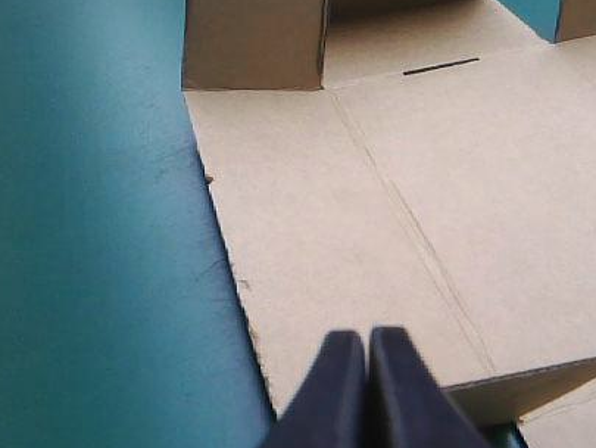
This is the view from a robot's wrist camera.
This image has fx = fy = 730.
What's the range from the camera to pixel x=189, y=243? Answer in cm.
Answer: 39.8
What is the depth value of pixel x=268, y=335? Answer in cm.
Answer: 34.7
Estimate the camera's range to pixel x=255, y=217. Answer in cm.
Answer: 41.0
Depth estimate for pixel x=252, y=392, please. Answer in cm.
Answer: 32.4
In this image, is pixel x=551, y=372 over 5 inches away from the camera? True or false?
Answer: True
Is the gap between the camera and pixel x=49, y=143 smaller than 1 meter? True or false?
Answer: True
